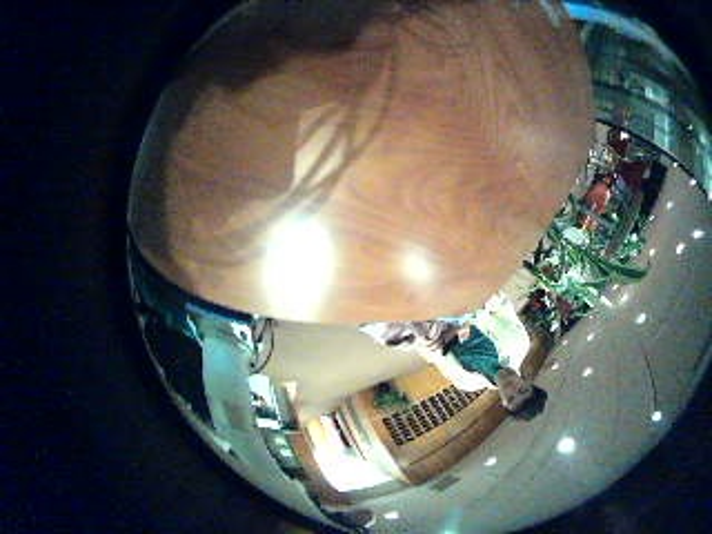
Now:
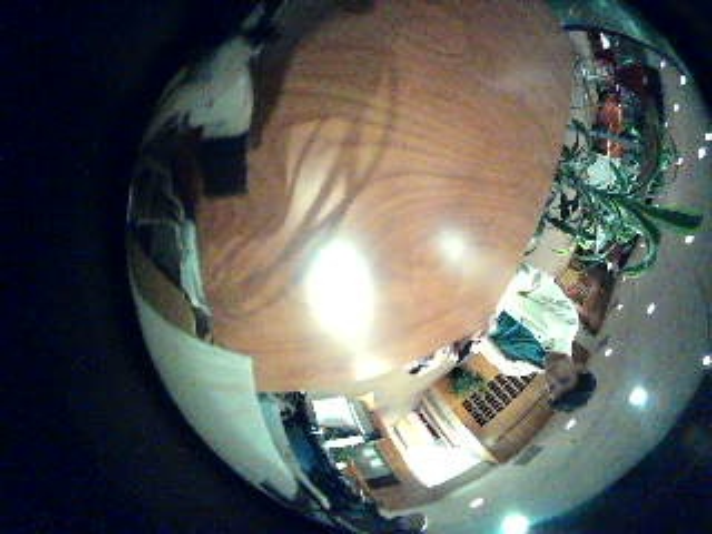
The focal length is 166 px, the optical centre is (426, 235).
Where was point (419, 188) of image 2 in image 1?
[527, 192]
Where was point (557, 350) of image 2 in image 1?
[511, 366]
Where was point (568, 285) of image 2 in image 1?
hidden
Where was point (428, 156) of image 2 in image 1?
[534, 182]
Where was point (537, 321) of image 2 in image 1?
[500, 337]
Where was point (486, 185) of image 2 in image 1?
[537, 206]
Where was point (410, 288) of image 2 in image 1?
[495, 242]
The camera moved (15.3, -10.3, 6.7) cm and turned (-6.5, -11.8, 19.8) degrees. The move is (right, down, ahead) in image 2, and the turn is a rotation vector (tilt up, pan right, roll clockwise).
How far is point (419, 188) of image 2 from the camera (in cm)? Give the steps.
In image 1: (527, 192)
Lens distortion: too large to triangulate
Estimated depth ≈ 10.3 cm
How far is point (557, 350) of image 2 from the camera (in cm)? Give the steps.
In image 1: (511, 366)
Lens distortion: too large to triangulate
Estimated depth ≈ 48.5 cm
